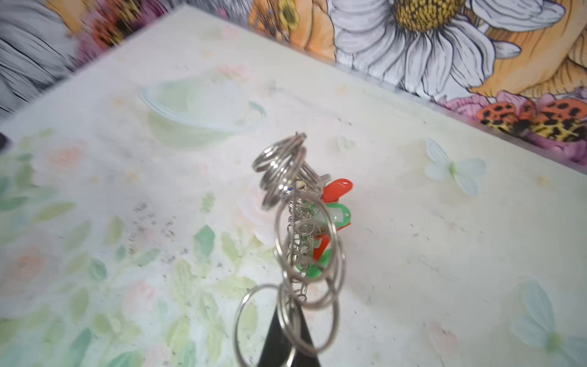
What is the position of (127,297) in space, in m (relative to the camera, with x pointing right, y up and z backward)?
(-0.216, -0.130, -0.278)

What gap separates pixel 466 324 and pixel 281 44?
0.647 meters

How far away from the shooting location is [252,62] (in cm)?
48.5

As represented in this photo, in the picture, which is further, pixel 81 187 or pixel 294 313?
pixel 81 187

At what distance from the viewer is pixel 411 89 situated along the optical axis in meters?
0.458

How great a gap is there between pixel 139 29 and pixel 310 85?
0.519m

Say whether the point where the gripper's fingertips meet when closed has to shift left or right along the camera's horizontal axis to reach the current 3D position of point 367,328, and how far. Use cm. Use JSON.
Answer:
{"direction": "right", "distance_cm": 10.3}

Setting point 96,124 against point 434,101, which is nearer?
point 96,124

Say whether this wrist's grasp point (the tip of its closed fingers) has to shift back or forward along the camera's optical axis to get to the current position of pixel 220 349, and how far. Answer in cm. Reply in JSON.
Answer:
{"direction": "forward", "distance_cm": 16.0}

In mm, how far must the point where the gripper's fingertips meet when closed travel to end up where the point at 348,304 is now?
216

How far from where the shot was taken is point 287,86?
17.72 inches

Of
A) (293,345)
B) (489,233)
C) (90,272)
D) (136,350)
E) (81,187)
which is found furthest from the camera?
(81,187)

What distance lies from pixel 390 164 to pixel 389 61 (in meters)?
0.232

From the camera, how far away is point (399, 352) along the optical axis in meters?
0.252

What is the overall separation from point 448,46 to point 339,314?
46.3 centimetres

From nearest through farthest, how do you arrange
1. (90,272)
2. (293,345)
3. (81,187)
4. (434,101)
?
1. (293,345)
2. (90,272)
3. (81,187)
4. (434,101)

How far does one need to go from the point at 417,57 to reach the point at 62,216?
0.684m

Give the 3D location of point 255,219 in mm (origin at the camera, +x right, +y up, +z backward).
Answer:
(-50, -38, -323)

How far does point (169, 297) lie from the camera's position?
27.8 centimetres

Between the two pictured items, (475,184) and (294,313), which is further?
(475,184)

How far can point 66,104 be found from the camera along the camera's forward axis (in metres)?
0.430

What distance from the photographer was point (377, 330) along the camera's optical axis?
10.30 inches

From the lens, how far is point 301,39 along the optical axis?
1.698 feet

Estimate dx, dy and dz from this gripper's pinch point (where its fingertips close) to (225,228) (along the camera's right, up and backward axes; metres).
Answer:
(-0.094, 0.001, -0.223)

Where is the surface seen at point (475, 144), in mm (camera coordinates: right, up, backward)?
(349, 86, -383)

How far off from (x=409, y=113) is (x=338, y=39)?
8.81 inches

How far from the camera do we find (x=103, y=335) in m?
0.260
